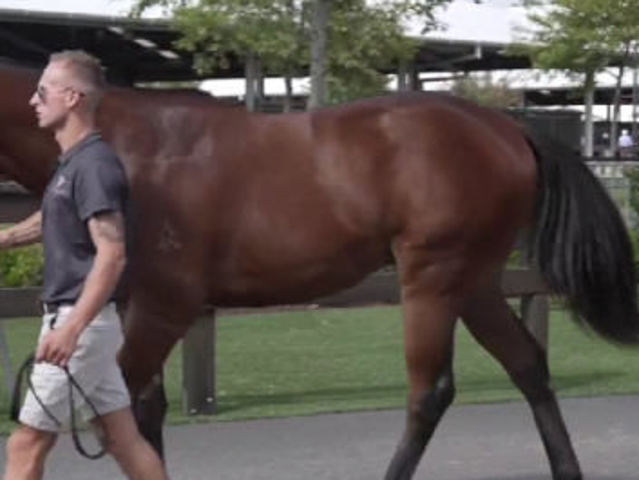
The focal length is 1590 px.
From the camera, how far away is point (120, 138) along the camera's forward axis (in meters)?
5.85

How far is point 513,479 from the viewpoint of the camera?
24.3 ft

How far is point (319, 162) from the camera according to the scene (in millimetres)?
6101

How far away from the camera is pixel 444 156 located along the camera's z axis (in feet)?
20.2

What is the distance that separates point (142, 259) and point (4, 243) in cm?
50

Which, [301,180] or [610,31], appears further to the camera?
[610,31]

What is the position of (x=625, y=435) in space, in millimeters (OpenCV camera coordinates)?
(1609, 1029, 8449)

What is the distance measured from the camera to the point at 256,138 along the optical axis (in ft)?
19.9

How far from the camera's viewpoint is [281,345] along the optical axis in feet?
40.8

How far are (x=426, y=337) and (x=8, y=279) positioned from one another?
8940mm

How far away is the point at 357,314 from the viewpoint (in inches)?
573

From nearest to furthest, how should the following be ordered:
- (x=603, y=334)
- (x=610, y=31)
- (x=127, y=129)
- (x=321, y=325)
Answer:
(x=127, y=129) → (x=603, y=334) → (x=321, y=325) → (x=610, y=31)

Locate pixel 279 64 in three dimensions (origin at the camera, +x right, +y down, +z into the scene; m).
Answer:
(-0.90, -3.97, 36.02)

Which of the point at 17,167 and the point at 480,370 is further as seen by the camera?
the point at 480,370

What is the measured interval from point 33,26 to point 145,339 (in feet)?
122

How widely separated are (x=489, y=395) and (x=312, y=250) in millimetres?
4060

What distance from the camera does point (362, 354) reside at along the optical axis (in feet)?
39.1

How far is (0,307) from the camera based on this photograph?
28.0 feet

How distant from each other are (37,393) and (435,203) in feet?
5.96

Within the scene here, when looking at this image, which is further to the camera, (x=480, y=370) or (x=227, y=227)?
(x=480, y=370)

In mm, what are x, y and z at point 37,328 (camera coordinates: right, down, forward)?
(-2416, 759, 13539)

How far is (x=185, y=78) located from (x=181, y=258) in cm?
5033

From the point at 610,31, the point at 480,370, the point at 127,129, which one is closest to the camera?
the point at 127,129
